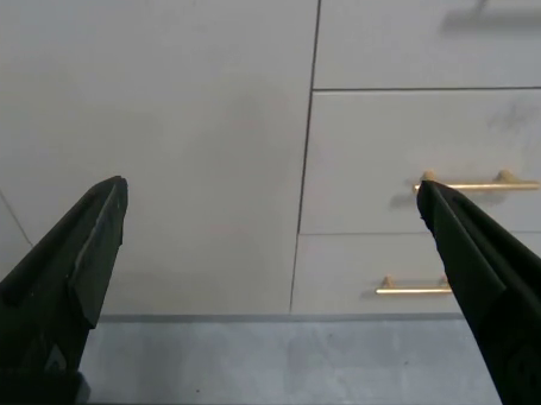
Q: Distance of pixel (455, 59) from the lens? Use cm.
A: 39.8cm.
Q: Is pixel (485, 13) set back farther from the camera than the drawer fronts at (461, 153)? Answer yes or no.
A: No.
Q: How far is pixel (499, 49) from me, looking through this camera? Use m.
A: 0.394m.
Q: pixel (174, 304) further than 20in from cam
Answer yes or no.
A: Yes.
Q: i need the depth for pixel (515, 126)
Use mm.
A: 459mm.
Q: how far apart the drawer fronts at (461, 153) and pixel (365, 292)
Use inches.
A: 11.7in.
